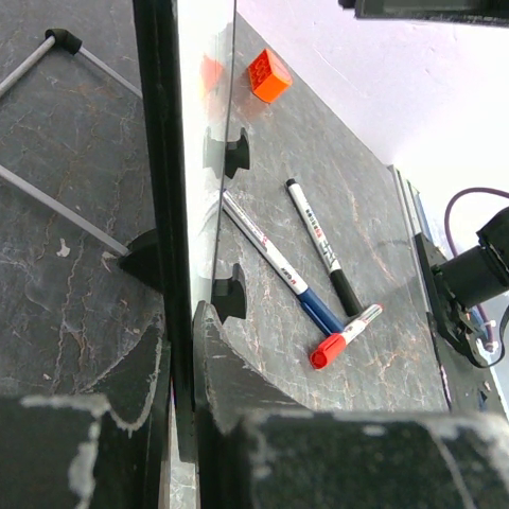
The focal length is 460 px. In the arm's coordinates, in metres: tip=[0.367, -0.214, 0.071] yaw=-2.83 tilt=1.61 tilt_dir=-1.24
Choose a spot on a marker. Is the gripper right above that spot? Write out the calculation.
Marker: at (349, 299)
Going straight down, the gripper lands at: (93, 388)
Error right in the picture ≈ 0.216 m
Error up in the picture ≈ 0.140 m
Picture right, in the arm's axes = (cos(yaw), sin(yaw)) = (cos(-2.83), sin(-2.83)) = (-0.952, -0.307)
Picture up, in the arm's axes = (-sin(yaw), cos(yaw)) = (0.307, -0.952)
Move = error right × picture right + error up × picture up = 0.216 × (-0.952, -0.307) + 0.140 × (0.307, -0.952) = (-0.163, -0.200) m
New position = tip + move = (0.367, -0.214) + (-0.163, -0.200) = (0.204, -0.414) m
Length of the move = √((-0.163)² + (-0.200)²) = 0.258 m
Lined up (within 0.02 m)? 0.258 ≥ 0.02, so no
